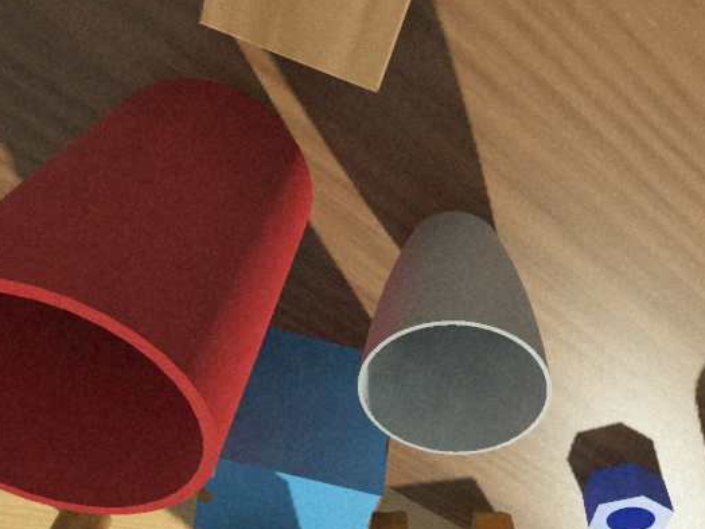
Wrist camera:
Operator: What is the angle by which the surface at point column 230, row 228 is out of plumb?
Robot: Roughly 0 deg.
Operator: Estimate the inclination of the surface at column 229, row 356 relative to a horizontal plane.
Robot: Roughly 90 deg.
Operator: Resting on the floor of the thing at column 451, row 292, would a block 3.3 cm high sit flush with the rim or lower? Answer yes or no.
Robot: Yes.
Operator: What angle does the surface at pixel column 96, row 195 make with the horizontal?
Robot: Roughly 90 deg.
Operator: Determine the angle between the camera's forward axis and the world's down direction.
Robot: Roughly 36 deg.
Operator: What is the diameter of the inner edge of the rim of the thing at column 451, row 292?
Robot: Roughly 4.7 cm.
